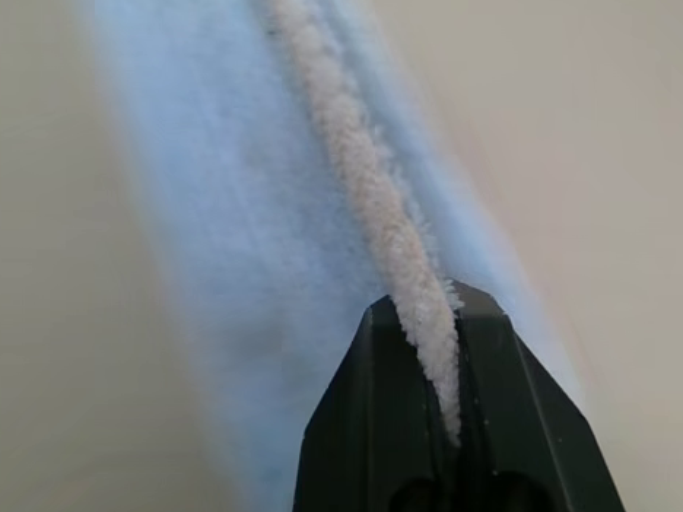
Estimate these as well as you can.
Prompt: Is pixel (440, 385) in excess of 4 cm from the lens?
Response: Yes

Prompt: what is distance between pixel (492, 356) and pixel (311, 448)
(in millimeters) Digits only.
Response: 23

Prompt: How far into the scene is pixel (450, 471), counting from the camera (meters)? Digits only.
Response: 0.061

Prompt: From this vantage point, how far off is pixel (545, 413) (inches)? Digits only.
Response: 2.4

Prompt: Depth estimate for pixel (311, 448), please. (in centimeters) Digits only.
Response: 6.1

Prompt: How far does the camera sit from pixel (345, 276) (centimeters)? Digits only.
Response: 10.1

